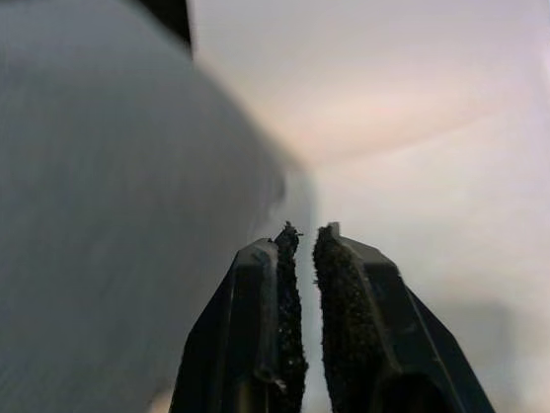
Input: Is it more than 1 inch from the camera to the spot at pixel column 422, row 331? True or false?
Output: True.
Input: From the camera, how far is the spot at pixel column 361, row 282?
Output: Approximately 2.9 inches.
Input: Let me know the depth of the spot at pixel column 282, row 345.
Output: Approximately 2.5 inches.
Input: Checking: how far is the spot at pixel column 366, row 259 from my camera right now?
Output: Approximately 3.1 inches.
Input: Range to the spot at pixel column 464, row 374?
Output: Approximately 2.4 inches.
